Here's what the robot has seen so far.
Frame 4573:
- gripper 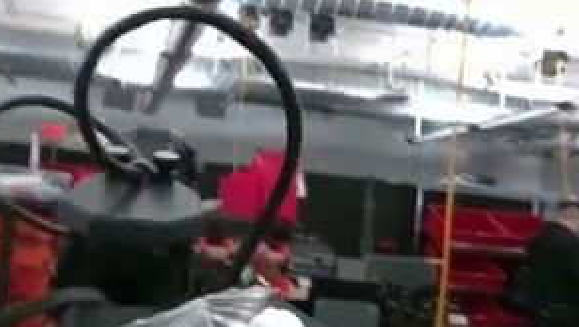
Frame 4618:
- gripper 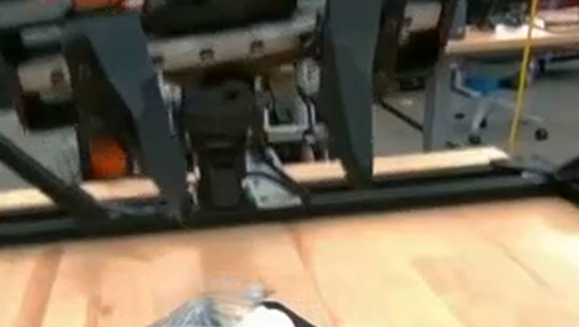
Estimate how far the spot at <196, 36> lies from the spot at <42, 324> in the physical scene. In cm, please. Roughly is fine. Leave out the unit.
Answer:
35
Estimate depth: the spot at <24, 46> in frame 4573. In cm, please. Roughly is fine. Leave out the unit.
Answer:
445
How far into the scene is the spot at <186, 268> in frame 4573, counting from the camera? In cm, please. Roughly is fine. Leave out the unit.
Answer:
28
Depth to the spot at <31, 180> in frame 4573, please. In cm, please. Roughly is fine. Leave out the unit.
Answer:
247
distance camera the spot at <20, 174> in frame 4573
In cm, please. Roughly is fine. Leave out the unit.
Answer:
255
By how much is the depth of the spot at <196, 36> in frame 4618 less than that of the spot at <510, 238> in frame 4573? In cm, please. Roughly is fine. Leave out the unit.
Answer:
485
